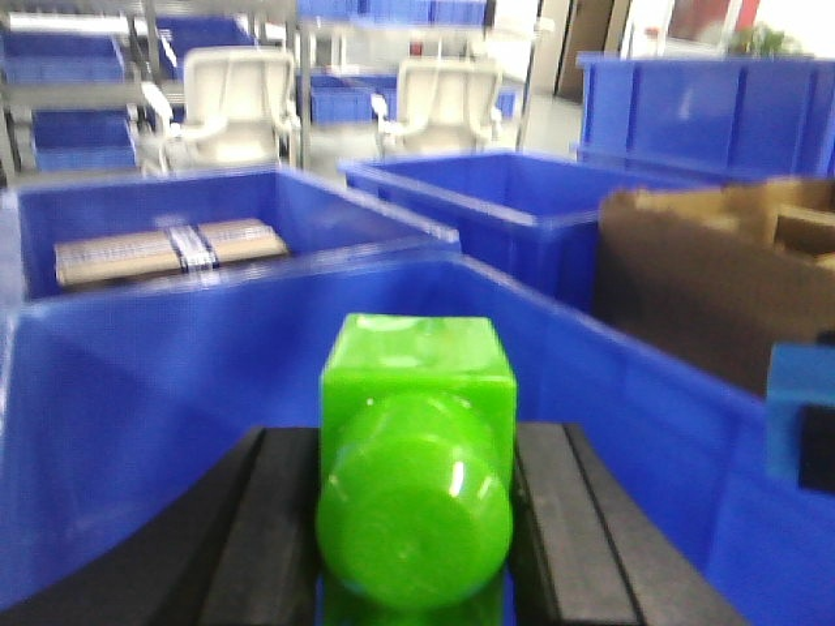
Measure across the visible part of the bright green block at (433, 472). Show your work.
Actual span ≈ 2.7 cm
Edge pixels: (321, 468), (509, 476)
Apparent span = √((509 - 321)² + (476 - 468)²) = 188 px
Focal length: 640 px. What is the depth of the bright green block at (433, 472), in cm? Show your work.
Distance from the camera = focal length · actual span / apparent span = 640 · 2.7 / 188 = 9.2 cm
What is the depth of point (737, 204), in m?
0.68
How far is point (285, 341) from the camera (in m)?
0.46
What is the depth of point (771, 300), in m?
0.45
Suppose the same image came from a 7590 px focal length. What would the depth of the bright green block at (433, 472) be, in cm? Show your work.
Distance from the camera = focal length · actual span / apparent span = 7590 · 2.7 / 188 = 109.0 cm
